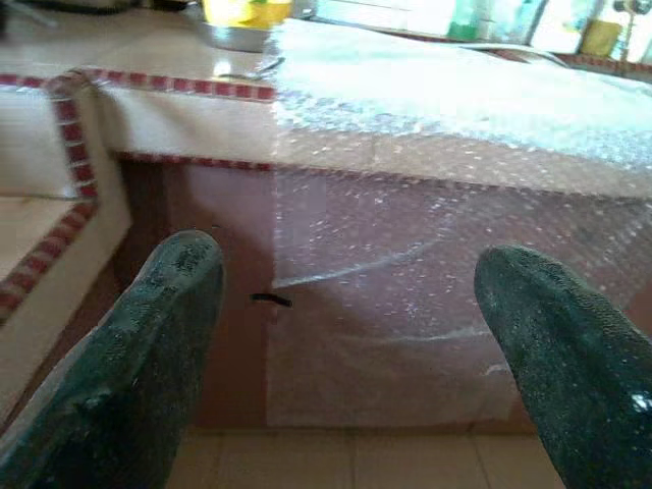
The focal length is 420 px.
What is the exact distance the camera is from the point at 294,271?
1.661 feet

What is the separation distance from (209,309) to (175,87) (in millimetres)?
357

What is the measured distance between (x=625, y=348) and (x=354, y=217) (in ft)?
1.29

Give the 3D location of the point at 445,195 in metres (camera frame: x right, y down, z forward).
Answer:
(0.125, -0.052, 0.436)

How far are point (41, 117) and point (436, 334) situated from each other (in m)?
0.54

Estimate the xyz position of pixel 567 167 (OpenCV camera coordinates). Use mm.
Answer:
(242, -78, 410)

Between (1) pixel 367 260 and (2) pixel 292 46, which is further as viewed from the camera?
(1) pixel 367 260

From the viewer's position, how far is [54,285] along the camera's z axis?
1.058ft

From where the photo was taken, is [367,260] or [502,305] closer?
[502,305]

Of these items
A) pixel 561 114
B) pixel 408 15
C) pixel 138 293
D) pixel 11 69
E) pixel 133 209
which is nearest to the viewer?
pixel 138 293

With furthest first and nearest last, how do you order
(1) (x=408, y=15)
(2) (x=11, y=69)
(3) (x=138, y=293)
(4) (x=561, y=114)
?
1. (1) (x=408, y=15)
2. (4) (x=561, y=114)
3. (2) (x=11, y=69)
4. (3) (x=138, y=293)

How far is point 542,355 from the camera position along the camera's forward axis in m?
0.07

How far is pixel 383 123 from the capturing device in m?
0.38

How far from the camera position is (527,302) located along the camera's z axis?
81mm

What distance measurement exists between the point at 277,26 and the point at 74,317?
358mm

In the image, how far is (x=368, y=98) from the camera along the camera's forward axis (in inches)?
14.96

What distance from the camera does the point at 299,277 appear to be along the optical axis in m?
0.51

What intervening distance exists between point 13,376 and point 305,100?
310 mm

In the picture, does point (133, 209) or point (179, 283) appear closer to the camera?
point (179, 283)

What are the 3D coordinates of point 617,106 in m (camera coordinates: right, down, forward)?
(0.312, -0.149, 0.437)

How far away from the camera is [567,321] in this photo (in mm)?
70

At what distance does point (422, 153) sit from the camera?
39.5 cm

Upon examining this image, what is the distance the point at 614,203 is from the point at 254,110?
40.4cm
